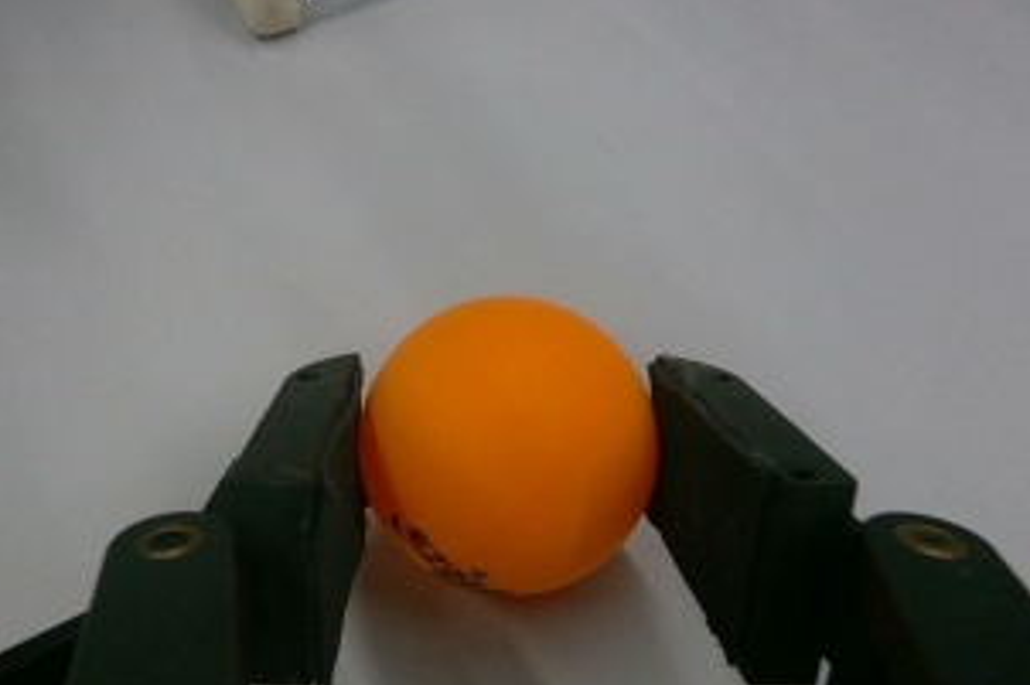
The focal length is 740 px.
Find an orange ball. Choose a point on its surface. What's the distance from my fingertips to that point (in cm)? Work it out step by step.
Where the fingertips would meet: pixel (504, 413), depth ≈ 11.2 cm
Orange ball: pixel (509, 431), depth ≈ 7.2 cm
Forward = object depth - fingertip depth = 7.2 - 11.2 = -4.0 cm
Right of the fingertips ≈ -0.3 cm
Down from the fingertips ≈ -0.1 cm
Straight-line distance = √(forward² + right² + down²) = √((-4.0)² + (-0.3)² + (-0.1)²) = 4.0 cm
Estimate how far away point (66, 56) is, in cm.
16.2
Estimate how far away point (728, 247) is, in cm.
14.7
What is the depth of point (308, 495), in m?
0.067
